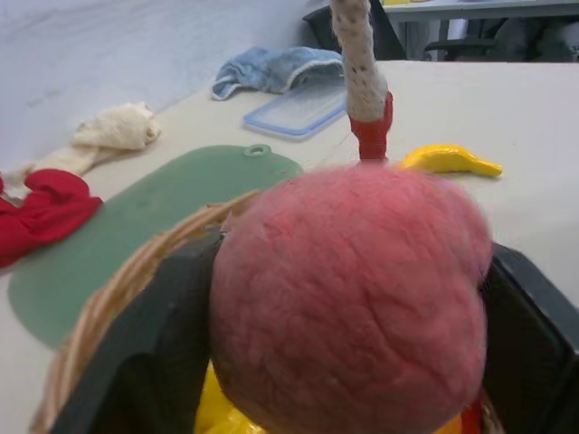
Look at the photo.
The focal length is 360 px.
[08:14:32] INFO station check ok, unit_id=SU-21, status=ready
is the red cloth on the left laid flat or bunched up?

the red cloth is bunched up.

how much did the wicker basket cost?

can't tell from a photo

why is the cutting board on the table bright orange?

it's green, not orange

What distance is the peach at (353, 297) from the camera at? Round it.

around 6 centimetres

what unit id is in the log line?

the unit id is SU-21.

